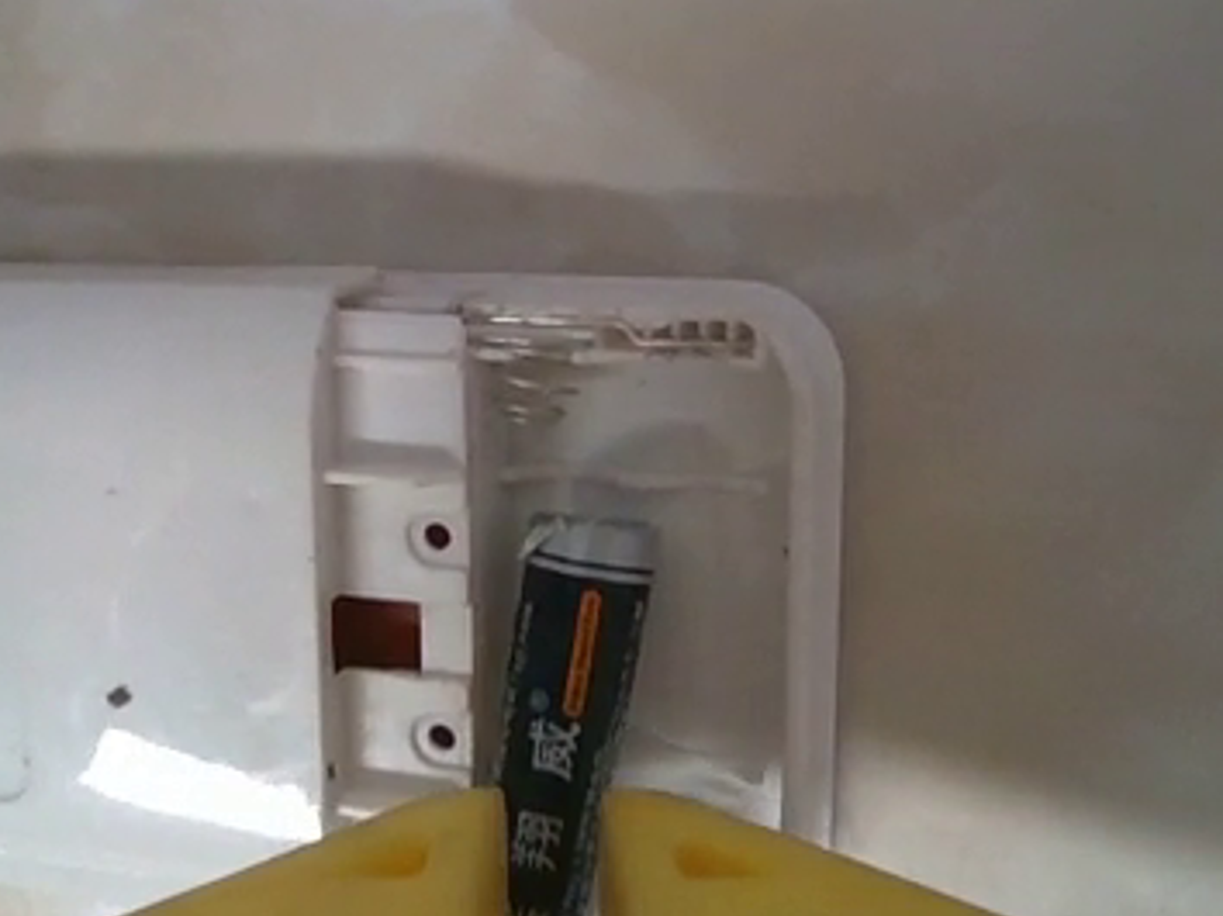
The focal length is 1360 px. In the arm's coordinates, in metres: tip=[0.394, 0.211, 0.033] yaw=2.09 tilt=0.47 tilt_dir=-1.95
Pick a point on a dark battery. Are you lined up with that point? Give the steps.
Dark battery: at (568, 675)
Spot straight below the gripper: (580, 818)
Gap right in the picture ≈ -0.001 m
Gap up in the picture ≈ 0.011 m
Picture right, in the arm's axes = (cos(yaw), sin(yaw)) = (cos(2.09), sin(2.09)) = (-0.496, 0.868)
Picture up, in the arm's axes = (-sin(yaw), cos(yaw)) = (-0.868, -0.496)
Move = gap right * picture right + gap up * picture up = -0.001 * (-0.496, 0.868) + 0.011 * (-0.868, -0.496) = (-0.009, -0.006) m
Goal = tip + move = (0.394, 0.211) + (-0.009, -0.006) = (0.385, 0.205) m
Distance to move = sqrt((-0.009)^2 + (-0.006)^2) = 0.011 m
Lined up (within 0.02 m)? 0.011 < 0.02, so yes
